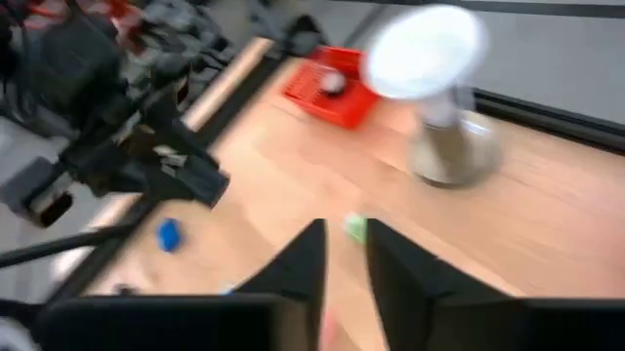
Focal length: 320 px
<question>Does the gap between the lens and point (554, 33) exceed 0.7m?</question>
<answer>yes</answer>
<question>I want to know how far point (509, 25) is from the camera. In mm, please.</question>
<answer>Point (509, 25) sits about 1467mm away.</answer>
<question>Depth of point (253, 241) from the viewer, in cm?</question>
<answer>46.6cm, roughly.</answer>
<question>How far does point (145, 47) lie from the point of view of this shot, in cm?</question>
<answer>Roughly 192.6cm.</answer>
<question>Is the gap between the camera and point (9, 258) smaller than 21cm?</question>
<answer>no</answer>
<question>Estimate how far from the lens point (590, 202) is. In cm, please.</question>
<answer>Depth: 28.1cm.</answer>
